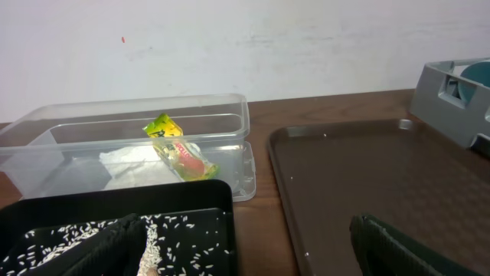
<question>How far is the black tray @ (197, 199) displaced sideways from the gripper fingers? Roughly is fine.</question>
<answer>Left 6 cm</answer>
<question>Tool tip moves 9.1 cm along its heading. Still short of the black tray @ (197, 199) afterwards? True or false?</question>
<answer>True</answer>
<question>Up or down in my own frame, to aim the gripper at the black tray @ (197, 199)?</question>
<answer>Down</answer>
